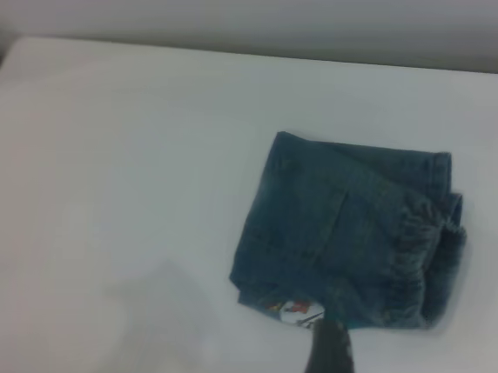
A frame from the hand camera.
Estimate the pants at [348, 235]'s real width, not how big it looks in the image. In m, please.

0.275 metres

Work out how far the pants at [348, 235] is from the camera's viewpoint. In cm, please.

63.5 centimetres

